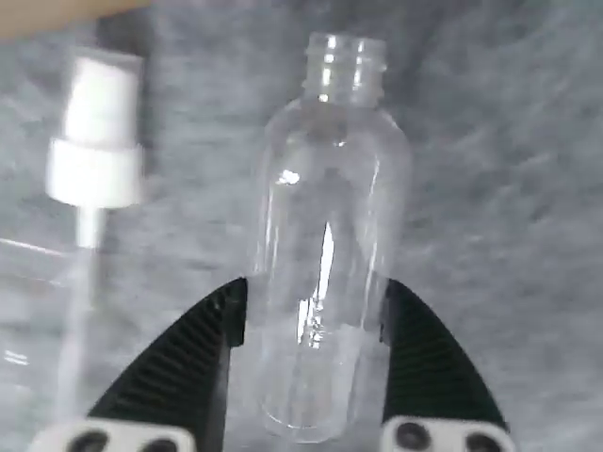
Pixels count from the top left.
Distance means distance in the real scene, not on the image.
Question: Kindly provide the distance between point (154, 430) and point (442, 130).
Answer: 11.4 cm

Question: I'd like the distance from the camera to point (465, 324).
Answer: 16.9 cm

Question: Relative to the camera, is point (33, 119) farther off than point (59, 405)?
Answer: No

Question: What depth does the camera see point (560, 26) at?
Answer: 12.1 cm

